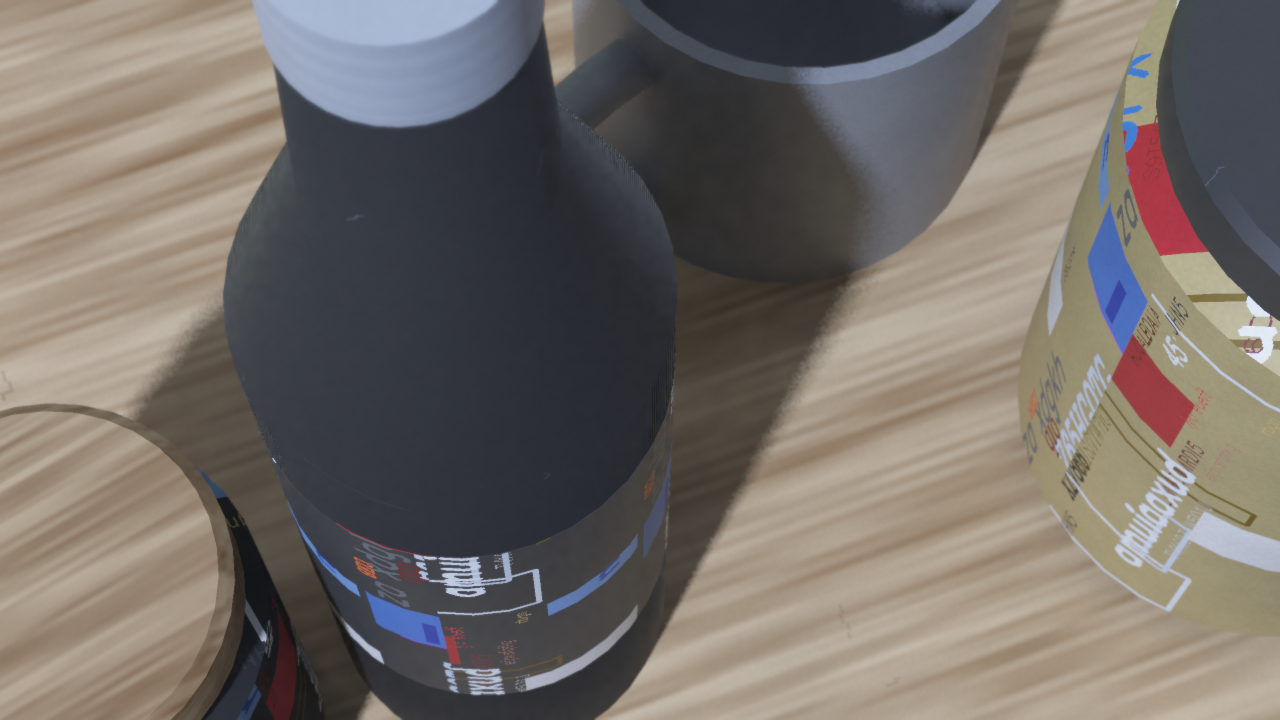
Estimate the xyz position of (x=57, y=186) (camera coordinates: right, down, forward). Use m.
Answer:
(-0.114, -0.034, 0.491)

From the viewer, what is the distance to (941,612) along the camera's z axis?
0.46 meters

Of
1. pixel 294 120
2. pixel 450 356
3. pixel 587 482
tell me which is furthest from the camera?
pixel 587 482

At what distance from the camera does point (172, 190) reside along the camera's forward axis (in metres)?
0.49

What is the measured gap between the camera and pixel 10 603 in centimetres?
35.5

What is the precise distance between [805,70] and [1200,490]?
9.3 cm

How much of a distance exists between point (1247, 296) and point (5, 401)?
0.24 m

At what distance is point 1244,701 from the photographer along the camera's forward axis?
45.3 centimetres

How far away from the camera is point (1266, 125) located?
1.135 ft

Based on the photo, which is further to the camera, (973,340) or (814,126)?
(973,340)

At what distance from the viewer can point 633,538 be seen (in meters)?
0.38

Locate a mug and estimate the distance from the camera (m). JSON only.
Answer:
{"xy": [790, 133], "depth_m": 0.425}

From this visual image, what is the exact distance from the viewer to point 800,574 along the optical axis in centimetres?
46.2

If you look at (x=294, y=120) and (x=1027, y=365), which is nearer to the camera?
(x=294, y=120)

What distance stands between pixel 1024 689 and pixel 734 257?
0.316ft

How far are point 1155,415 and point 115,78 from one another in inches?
8.76

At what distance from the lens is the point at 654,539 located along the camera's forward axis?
394mm

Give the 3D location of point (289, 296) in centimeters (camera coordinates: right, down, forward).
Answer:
(-4.2, -0.8, 30.5)
